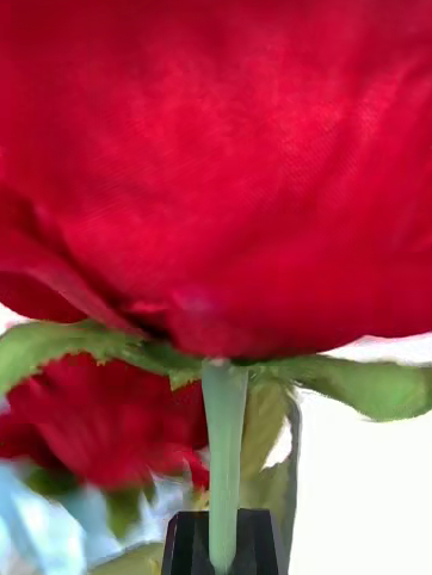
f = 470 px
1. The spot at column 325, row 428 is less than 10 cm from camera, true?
no
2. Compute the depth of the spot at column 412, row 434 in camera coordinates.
19.0 cm
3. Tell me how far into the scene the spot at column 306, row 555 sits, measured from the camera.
18.7 cm
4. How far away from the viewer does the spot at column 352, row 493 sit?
18.9 cm
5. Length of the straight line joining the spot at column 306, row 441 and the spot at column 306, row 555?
4.6 cm
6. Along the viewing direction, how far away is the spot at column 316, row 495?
19.0 cm
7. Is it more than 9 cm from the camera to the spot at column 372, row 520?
yes
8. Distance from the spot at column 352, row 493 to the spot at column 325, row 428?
2.8 cm
